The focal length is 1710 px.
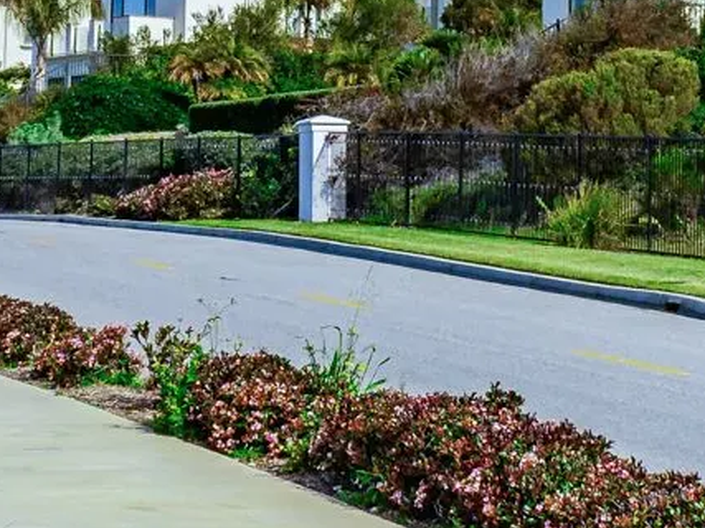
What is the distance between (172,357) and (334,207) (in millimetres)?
20362

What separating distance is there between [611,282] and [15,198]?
2679 centimetres

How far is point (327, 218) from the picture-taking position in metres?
31.3

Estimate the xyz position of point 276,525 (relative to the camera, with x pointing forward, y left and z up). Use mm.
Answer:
(7622, 328, -1147)

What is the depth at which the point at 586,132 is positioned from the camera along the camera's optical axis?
27752 millimetres

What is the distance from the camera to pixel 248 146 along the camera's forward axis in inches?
1370

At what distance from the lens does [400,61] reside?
4353 centimetres

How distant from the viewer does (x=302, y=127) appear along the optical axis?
103 feet

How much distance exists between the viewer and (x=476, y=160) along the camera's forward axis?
93.4 feet

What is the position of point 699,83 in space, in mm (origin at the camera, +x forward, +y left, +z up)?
(31758, -6541, 3406)

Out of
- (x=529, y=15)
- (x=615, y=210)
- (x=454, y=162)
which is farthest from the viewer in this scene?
(x=529, y=15)

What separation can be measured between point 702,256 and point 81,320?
952 centimetres

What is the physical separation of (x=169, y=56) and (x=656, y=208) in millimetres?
35352

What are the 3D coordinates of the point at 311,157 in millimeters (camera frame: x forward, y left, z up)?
(31326, 746, 1953)

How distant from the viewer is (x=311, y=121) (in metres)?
31.6

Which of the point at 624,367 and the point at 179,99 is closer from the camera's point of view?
the point at 624,367

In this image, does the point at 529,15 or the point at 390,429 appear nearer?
the point at 390,429

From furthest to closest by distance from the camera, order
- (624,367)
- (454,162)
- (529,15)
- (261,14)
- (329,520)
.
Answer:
(261,14) > (529,15) > (454,162) > (624,367) > (329,520)

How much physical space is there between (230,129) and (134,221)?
45.7 feet

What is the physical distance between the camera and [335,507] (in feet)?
26.7

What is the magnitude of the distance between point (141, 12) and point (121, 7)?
2.36 metres

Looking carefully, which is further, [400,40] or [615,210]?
[400,40]

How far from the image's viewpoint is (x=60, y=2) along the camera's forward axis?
68.7m
